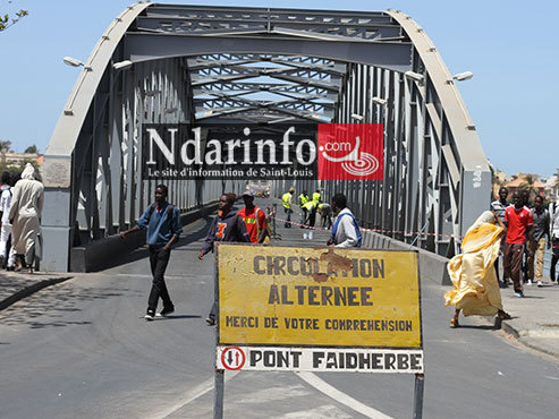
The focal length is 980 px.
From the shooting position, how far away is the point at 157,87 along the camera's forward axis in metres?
35.6

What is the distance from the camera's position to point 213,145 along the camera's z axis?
71017 mm

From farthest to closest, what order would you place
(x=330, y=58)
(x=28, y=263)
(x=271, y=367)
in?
(x=330, y=58) > (x=28, y=263) > (x=271, y=367)

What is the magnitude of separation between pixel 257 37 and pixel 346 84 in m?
20.2

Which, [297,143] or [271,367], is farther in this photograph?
[297,143]

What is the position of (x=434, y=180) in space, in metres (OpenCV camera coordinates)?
(3.50, -0.65, 22.11)

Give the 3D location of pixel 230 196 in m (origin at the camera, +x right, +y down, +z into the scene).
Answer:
(-0.61, -0.16, 12.39)

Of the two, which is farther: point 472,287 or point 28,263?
point 28,263

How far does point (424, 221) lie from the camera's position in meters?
24.9

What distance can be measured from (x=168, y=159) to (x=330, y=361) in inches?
1546

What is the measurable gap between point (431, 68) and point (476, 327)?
10.2 m

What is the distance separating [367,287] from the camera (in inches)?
242

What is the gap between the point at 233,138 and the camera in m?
73.1

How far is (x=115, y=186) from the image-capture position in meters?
25.2

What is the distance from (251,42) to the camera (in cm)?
2517

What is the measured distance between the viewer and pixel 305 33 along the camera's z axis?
25.1m

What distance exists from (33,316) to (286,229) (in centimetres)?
2943

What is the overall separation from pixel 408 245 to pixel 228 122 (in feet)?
112

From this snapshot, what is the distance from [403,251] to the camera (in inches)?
251

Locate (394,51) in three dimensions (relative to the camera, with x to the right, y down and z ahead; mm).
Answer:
(2894, -3997, 24787)

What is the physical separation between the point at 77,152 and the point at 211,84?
1129 inches

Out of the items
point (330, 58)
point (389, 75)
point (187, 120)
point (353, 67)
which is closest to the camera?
point (330, 58)
